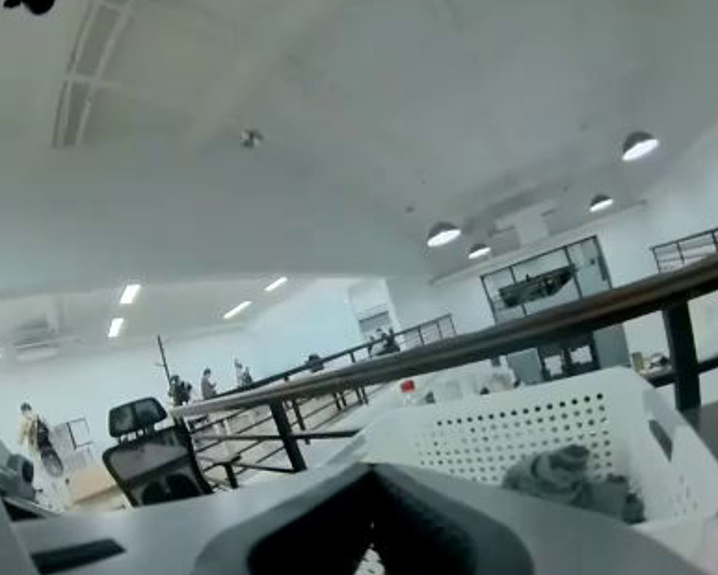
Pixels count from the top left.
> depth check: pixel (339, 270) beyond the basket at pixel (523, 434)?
Yes.
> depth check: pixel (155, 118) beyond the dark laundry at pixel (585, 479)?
Yes.
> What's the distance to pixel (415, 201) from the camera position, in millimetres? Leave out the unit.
4863
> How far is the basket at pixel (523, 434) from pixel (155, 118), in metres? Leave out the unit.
3.390
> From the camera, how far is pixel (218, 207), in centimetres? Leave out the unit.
281.6
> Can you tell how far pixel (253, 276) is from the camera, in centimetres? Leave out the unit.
319.0
